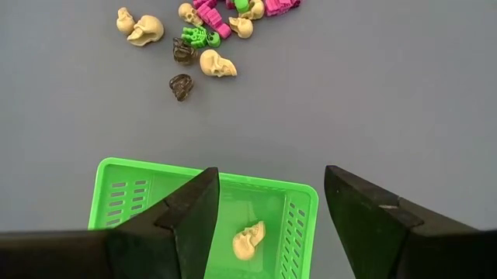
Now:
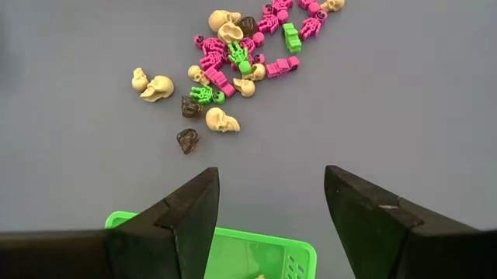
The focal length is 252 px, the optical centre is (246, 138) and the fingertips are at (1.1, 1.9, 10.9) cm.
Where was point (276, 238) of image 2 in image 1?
[276, 181]
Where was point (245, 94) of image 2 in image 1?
[242, 35]
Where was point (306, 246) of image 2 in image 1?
[307, 189]
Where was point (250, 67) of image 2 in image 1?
[247, 3]
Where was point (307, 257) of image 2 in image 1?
[308, 201]
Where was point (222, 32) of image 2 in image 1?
out of view
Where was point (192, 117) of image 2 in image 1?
[185, 61]
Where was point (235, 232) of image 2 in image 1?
[235, 176]
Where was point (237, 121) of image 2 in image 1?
[233, 65]
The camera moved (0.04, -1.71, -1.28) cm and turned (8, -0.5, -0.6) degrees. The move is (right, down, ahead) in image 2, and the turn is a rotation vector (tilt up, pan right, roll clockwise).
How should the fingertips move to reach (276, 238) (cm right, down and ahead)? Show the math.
In image 1: (276, 181)
Lens distortion: small
With the camera's turn undone = (276, 181) rotated by (-8, 0.5, 0.6) degrees = (279, 219)
Parallax in y = 219 - 238 = -19 px
Pixels from centre = 219 - 138 = 81 px
Depth = (focal length * move down - pixels from centre * move ahead) / parallax = (252 * (-1.71) - 81 * (-1.28)) / (-19) = (-430.92 - (-103.68)) / (-19) = -327.24 / (-19) = 17.2 cm
Right of the camera = (x - centre x) * depth / focal length = (276 - 246) * 17.2 / 252 = 2.0 cm
Down from the camera = (y - centre y) * depth / focal length = (238 - 138) * 17.2 / 252 = 6.8 cm
From the fingertips = (right, down, depth) - fingertips = (2.0, 6.8, 17.2) - (1.1, 1.9, 10.9) = (0.9, 4.9, 6.3) cm
Between the fingers? no
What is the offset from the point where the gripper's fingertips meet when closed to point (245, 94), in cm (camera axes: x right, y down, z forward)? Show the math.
In image 1: (242, 35)
Lens distortion: small
With the camera's turn undone = (242, 35) rotated by (-8, 0.5, 0.6) degrees = (245, 74)
Parallax in y = 74 - 94 = -20 px
Pixels from centre = 74 - 138 = -64 px
Depth = (focal length * move down - pixels from centre * move ahead) / parallax = (252 * (-1.71) - (-64) * (-1.28)) / (-20) = (-430.92 - 81.92) / (-20) = -512.84 / (-20) = 25.6 cm
Right of the camera = (x - centre x) * depth / focal length = (245 - 246) * 25.6 / 252 = -0.1 cm
Down from the camera = (y - centre y) * depth / focal length = (94 - 138) * 25.6 / 252 = -4.5 cm
From the fingertips = (right, down, depth) - fingertips = (-0.1, -4.5, 25.6) - (1.1, 1.9, 10.9) = (-1.2, -6.4, 14.7) cm
Between the fingers? no
